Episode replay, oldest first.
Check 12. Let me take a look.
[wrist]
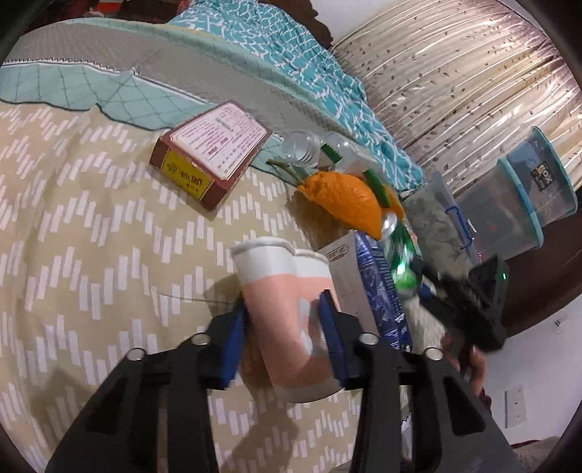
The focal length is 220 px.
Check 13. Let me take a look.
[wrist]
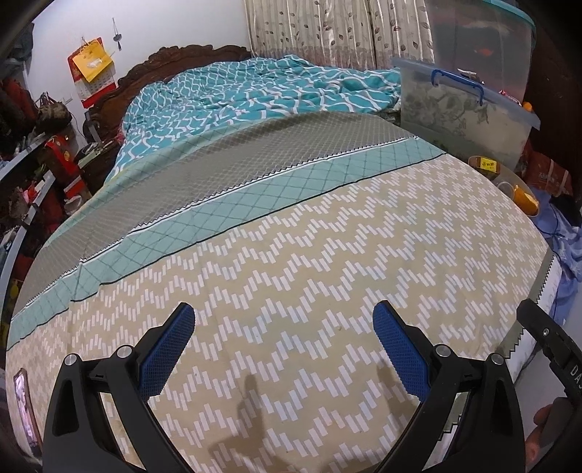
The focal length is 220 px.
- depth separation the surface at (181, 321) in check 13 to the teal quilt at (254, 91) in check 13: 78 cm
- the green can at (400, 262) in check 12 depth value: 23 cm
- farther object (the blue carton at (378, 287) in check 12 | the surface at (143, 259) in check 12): the blue carton at (378, 287) in check 12
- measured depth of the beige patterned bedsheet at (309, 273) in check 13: 21 cm
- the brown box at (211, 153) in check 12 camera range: 13 cm
